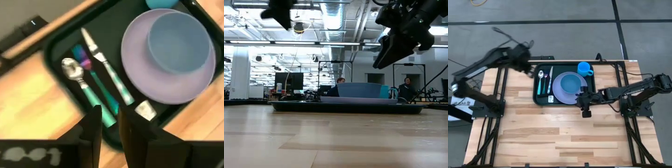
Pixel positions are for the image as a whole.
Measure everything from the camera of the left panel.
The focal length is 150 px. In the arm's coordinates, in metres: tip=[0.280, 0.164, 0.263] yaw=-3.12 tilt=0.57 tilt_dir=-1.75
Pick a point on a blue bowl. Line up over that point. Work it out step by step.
Blue bowl: at (178, 41)
Going straight down, the gripper lands at: (87, 116)
Gap right in the image ≈ 0.240 m
Gap up in the image ≈ 0.196 m
Image right, in the arm's axes = (cos(yaw), sin(yaw)) = (cos(-3.12), sin(-3.12)) = (-1.000, -0.022)
Image up, in the arm's axes = (-sin(yaw), cos(yaw)) = (0.022, -1.000)
Move = gap right × image right + gap up × image up = 0.240 × (-1.000, -0.022) + 0.196 × (0.022, -1.000) = (-0.236, -0.201) m
New position = tip + move = (0.280, 0.164) + (-0.236, -0.201) = (0.044, -0.037) m
Distance to move = √((-0.236)² + (-0.201)²) = 0.310 m
Already lined up (within 0.02 m)? 0.310 ≥ 0.02, so no
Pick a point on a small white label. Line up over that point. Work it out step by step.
Small white label: at (145, 110)
Going straight down, the gripper lands at: (87, 116)
Gap right in the image ≈ 0.150 m
Gap up in the image ≈ 0.015 m
Image right, in the arm's axes = (cos(yaw), sin(yaw)) = (cos(-3.12), sin(-3.12)) = (-1.000, -0.022)
Image up, in the arm's axes = (-sin(yaw), cos(yaw)) = (0.022, -1.000)
Move = gap right × image right + gap up × image up = 0.150 × (-1.000, -0.022) + 0.015 × (0.022, -1.000) = (-0.150, -0.018) m
New position = tip + move = (0.280, 0.164) + (-0.150, -0.018) = (0.130, 0.146) m
Distance to move = √((-0.150)² + (-0.018)²) = 0.151 m
Already lined up (within 0.02 m)? 0.151 ≥ 0.02, so no
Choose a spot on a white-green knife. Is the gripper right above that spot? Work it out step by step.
White-green knife: at (108, 69)
Going straight down, the gripper lands at: (87, 116)
Gap right in the image ≈ 0.052 m
Gap up in the image ≈ 0.120 m
Image right, in the arm's axes = (cos(yaw), sin(yaw)) = (cos(-3.12), sin(-3.12)) = (-1.000, -0.022)
Image up, in the arm's axes = (-sin(yaw), cos(yaw)) = (0.022, -1.000)
Move = gap right × image right + gap up × image up = 0.052 × (-1.000, -0.022) + 0.120 × (0.022, -1.000) = (-0.049, -0.121) m
New position = tip + move = (0.280, 0.164) + (-0.049, -0.121) = (0.231, 0.043) m
Distance to move = √((-0.049)² + (-0.121)²) = 0.131 m
Lined up (within 0.02 m)? 0.131 ≥ 0.02, so no
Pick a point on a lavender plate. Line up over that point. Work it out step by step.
Lavender plate: at (138, 69)
Going straight down, the gripper lands at: (87, 116)
Gap right in the image ≈ 0.135 m
Gap up in the image ≈ 0.121 m
Image right, in the arm's axes = (cos(yaw), sin(yaw)) = (cos(-3.12), sin(-3.12)) = (-1.000, -0.022)
Image up, in the arm's axes = (-sin(yaw), cos(yaw)) = (0.022, -1.000)
Move = gap right × image right + gap up × image up = 0.135 × (-1.000, -0.022) + 0.121 × (0.022, -1.000) = (-0.132, -0.124) m
New position = tip + move = (0.280, 0.164) + (-0.132, -0.124) = (0.148, 0.040) m
Distance to move = √((-0.132)² + (-0.124)²) = 0.181 m
Already lined up (within 0.02 m)? 0.181 ≥ 0.02, so no
